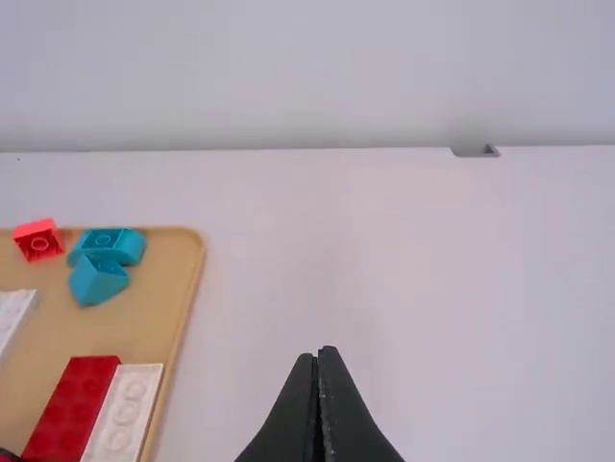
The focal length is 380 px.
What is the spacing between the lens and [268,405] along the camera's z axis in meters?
0.257

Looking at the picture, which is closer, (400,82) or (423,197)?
(423,197)

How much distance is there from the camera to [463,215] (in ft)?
1.384

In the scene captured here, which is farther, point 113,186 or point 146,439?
point 113,186

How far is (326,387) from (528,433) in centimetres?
24.1

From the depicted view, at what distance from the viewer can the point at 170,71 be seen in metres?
0.491

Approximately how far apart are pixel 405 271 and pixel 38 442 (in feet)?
0.966

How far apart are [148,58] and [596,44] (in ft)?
1.915

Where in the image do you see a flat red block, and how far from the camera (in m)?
(75, 404), 0.234 m

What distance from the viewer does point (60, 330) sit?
295 millimetres

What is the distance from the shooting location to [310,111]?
1.752ft

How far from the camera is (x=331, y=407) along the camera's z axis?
0.065m

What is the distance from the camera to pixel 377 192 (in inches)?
17.87

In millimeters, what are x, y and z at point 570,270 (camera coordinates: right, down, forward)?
(243, 35, 355)

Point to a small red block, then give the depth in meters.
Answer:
(38, 239), 0.348 meters

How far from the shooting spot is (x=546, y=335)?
300mm

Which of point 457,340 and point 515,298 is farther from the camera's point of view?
point 515,298

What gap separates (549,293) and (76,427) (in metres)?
0.376

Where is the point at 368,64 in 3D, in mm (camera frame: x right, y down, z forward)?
(70, -226, 496)

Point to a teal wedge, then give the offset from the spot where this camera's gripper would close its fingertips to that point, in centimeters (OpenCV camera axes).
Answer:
(97, 281), offset (-18.0, 0.4, 21.2)

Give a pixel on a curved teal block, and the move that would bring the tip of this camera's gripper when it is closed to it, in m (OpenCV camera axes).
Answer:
[119, 246], offset (-0.180, -0.023, 0.247)
